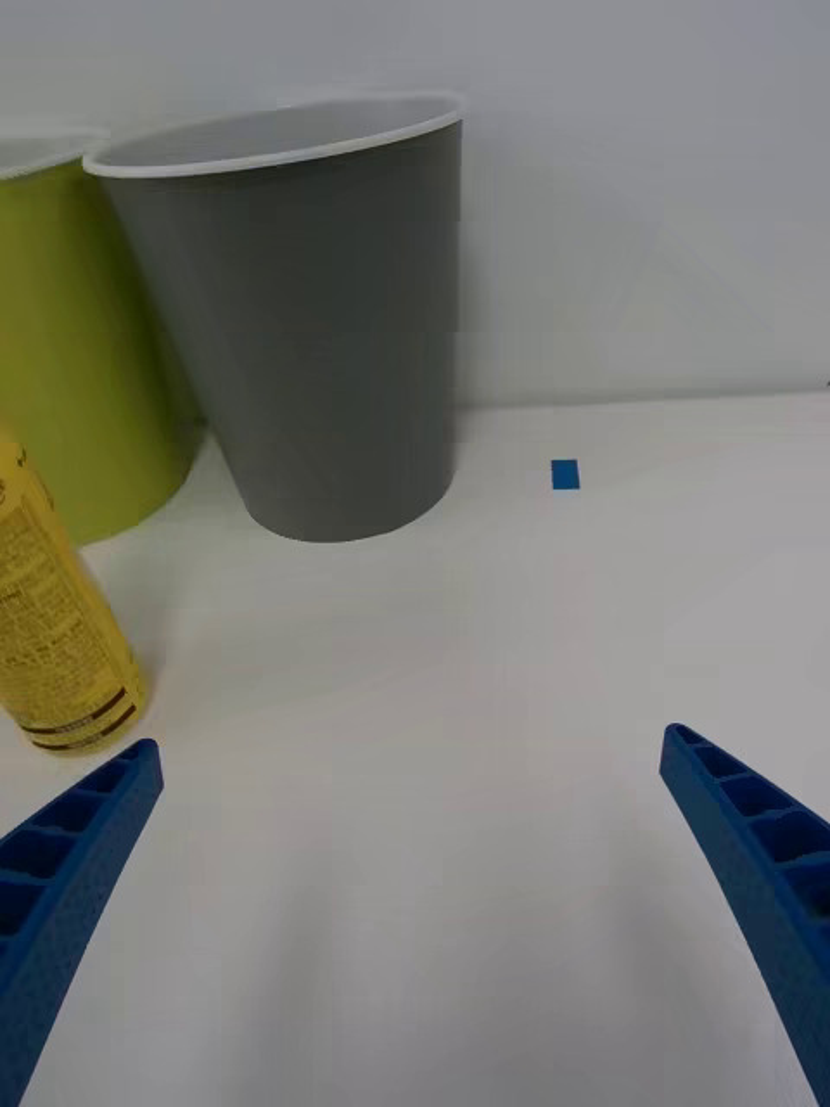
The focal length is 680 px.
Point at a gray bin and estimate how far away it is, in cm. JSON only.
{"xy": [312, 329], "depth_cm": 34.8}
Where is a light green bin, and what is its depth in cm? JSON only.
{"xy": [80, 346], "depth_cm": 40.3}
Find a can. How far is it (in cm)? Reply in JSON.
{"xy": [51, 625], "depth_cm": 29.1}
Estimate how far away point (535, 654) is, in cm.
36.2
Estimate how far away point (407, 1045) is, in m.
0.23
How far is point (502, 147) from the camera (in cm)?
44.6
